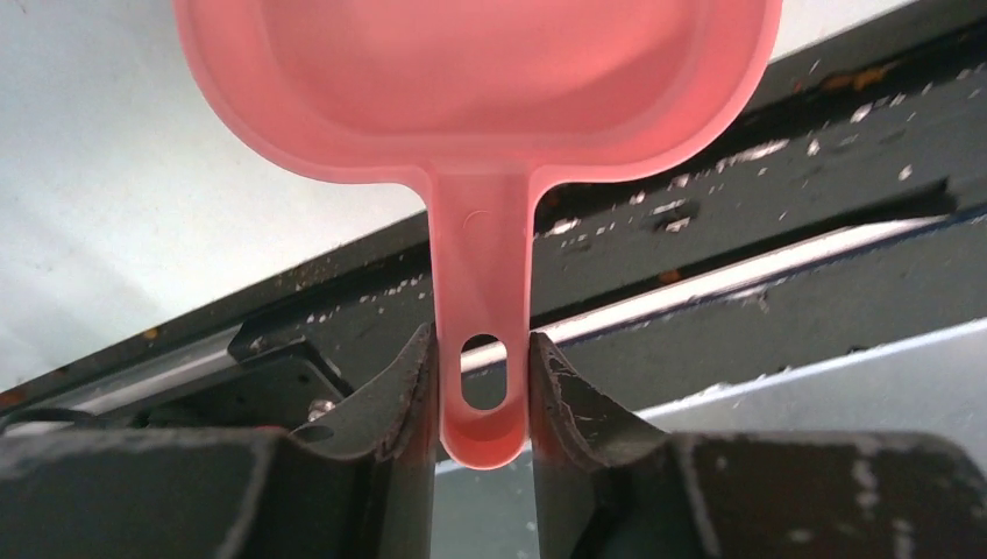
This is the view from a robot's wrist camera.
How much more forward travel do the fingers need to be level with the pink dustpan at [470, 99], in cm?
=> 5.0
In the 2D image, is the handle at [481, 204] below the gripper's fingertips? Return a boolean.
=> False
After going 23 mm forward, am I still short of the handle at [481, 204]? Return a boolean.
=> False
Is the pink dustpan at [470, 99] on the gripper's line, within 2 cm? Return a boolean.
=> False
